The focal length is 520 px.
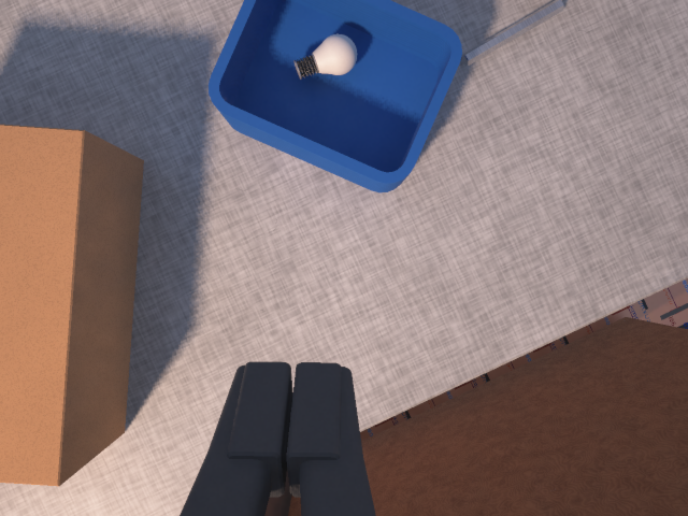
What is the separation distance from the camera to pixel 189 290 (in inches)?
14.63

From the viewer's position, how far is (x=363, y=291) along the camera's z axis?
37.3 cm

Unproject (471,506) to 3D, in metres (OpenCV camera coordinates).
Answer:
(0.181, 0.354, 0.734)

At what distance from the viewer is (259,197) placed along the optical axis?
373 mm

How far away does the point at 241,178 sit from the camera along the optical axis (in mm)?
372

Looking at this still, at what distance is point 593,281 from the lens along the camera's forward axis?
37.6 centimetres

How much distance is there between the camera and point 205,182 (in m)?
0.372

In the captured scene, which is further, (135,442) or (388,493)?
(388,493)

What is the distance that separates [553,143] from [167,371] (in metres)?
0.325

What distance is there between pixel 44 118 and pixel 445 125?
28.9 cm

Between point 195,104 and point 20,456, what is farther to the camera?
point 195,104

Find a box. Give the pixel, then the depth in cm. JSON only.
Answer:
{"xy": [63, 298], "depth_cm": 28.2}

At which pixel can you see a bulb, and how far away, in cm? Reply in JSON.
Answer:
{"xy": [329, 57], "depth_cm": 34.7}

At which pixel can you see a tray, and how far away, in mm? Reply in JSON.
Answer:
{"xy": [332, 104], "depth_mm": 370}

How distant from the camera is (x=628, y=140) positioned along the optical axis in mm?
376

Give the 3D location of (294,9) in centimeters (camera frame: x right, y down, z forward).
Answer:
(-3.6, -17.9, 37.0)

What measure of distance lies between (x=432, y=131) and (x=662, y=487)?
0.523m

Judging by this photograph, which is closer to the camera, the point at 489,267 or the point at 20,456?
the point at 20,456

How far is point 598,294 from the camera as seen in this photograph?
1.233 ft

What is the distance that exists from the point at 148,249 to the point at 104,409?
11.1 centimetres
